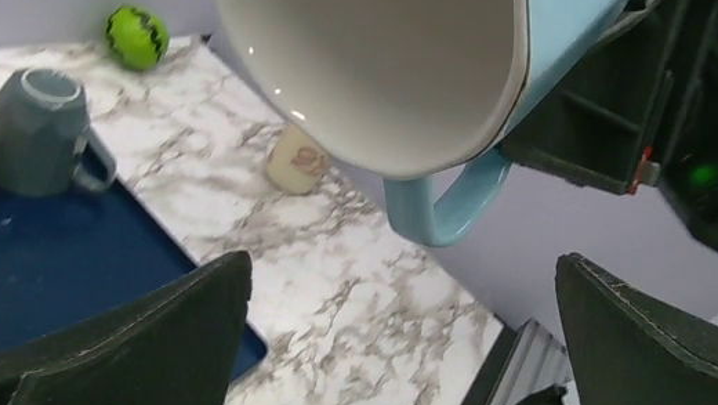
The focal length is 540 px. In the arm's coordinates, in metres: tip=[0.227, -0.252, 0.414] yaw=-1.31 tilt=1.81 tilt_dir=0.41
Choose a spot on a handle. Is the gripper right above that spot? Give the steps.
Handle: pixel (428, 221)
Going straight down, the gripper lands at: (401, 265)
Offset right in the picture ≈ -0.001 m
Offset up in the picture ≈ 0.001 m
Picture right, in the arm's axes = (cos(yaw), sin(yaw)) = (cos(-1.31), sin(-1.31)) = (0.258, -0.966)
Picture up, in the arm's axes = (-sin(yaw), cos(yaw)) = (0.966, 0.258)
Move = offset right × picture right + offset up × picture up = -0.001 × (0.258, -0.966) + 0.001 × (0.966, 0.258) = (0.001, 0.001) m
Goal = tip + move = (0.227, -0.252) + (0.001, 0.001) = (0.228, -0.251) m
Distance to move = √(0.001² + 0.001²) = 0.001 m
Lined up (within 0.02 m)? 0.001 < 0.02, so yes
